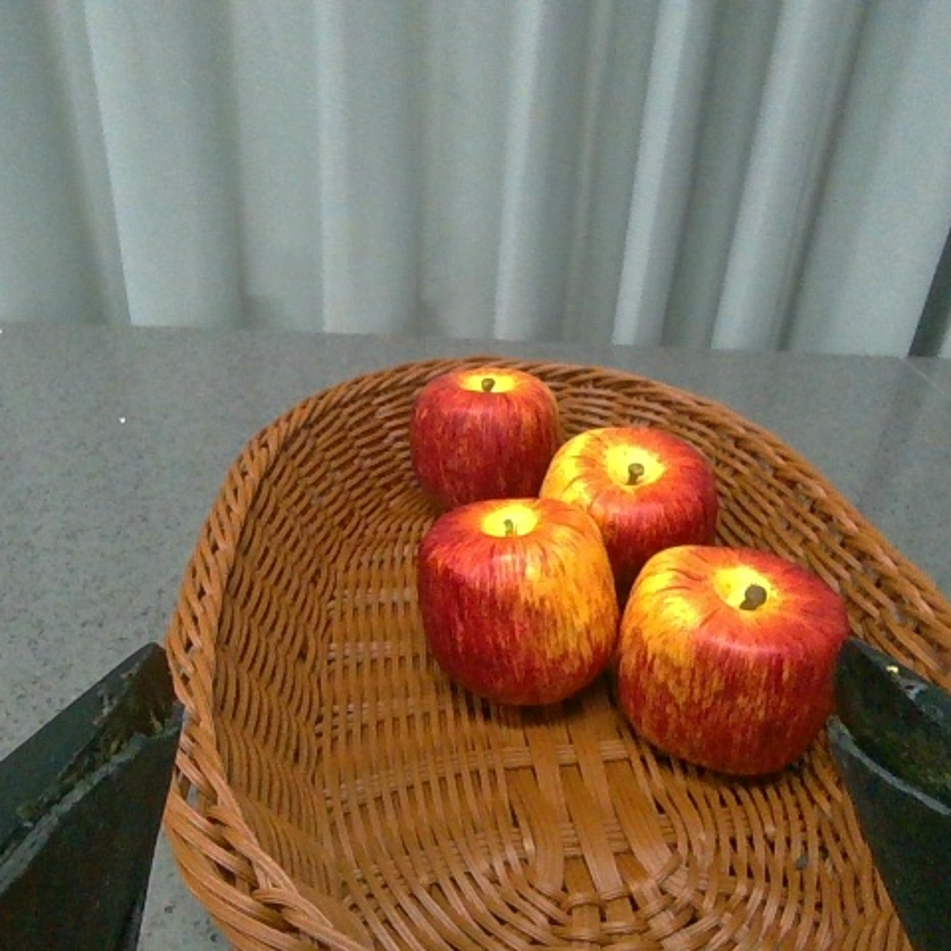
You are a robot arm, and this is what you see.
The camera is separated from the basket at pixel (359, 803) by 10 inches.
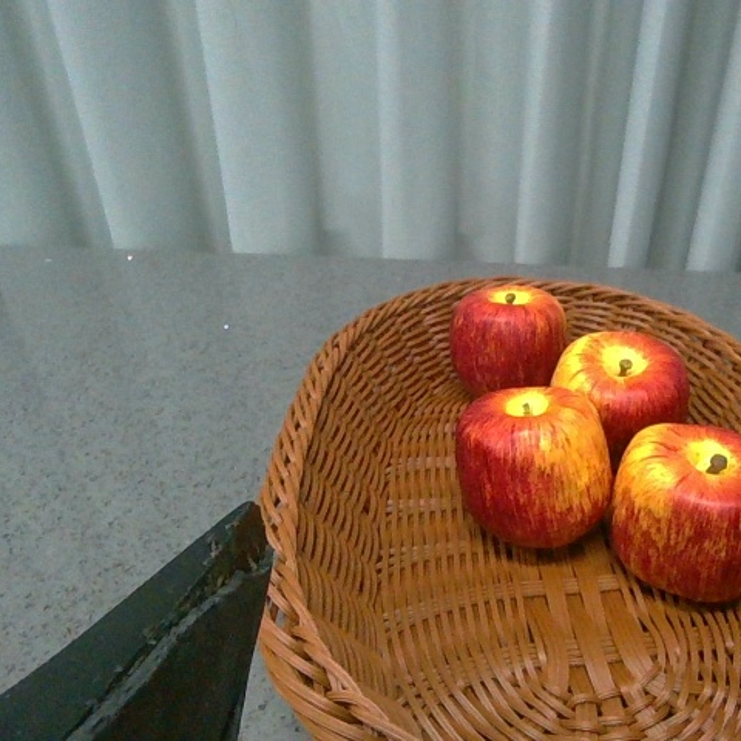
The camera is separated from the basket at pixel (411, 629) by 10 inches.
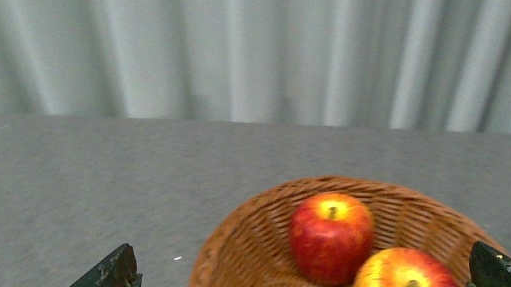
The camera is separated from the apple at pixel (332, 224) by 12 inches.
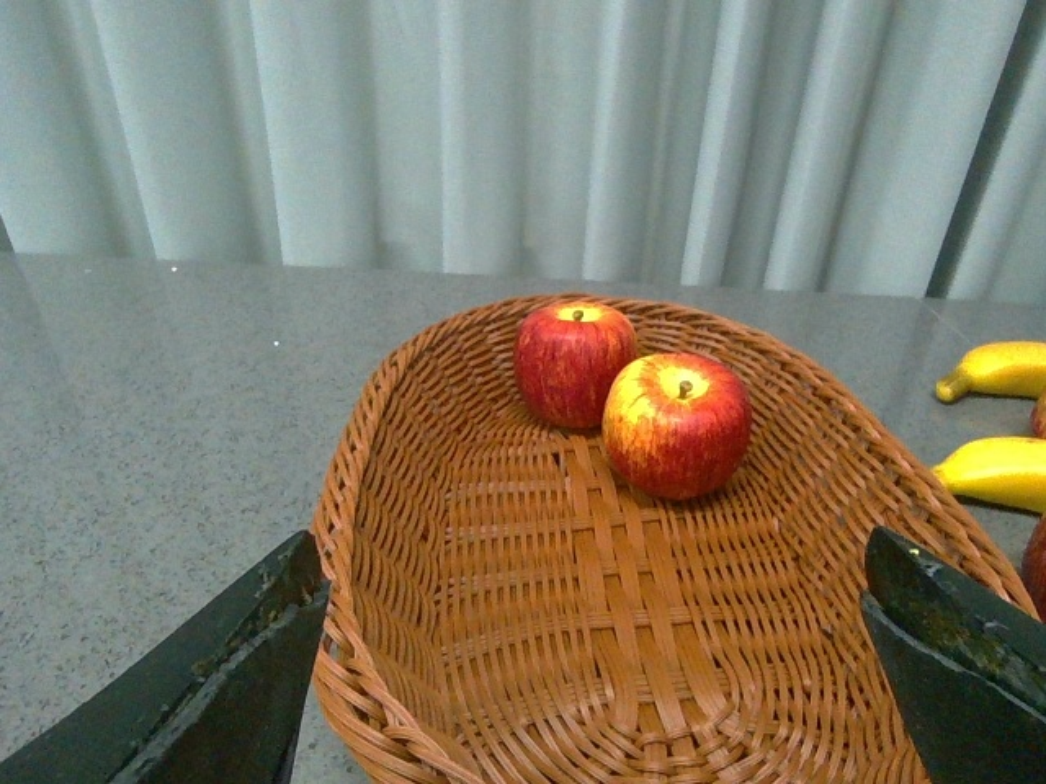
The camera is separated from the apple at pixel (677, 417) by 12 inches.
